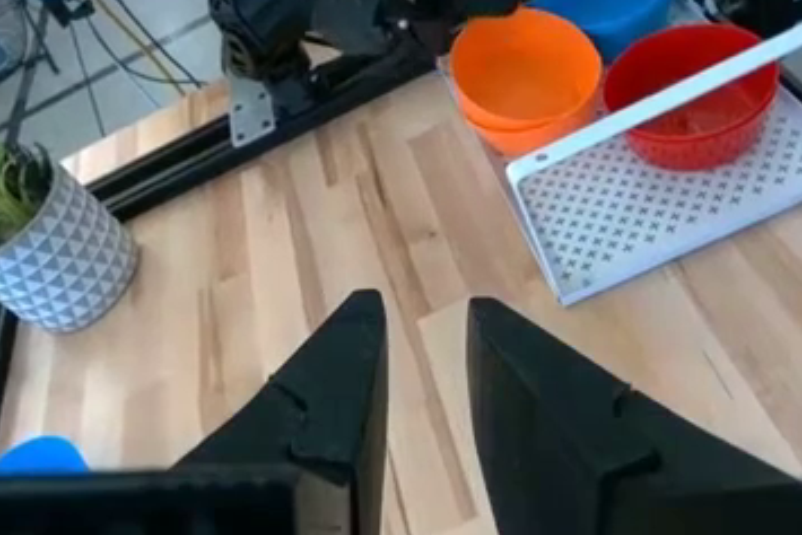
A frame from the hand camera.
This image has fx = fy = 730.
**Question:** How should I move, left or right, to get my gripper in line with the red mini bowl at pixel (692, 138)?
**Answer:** right

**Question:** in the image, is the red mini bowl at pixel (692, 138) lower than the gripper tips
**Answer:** no

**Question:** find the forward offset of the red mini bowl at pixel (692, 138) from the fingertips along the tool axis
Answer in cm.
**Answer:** 38.3 centimetres

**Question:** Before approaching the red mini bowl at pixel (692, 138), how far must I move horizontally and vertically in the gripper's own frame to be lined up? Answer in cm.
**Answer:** right by 21.0 centimetres, then down by 7.5 centimetres

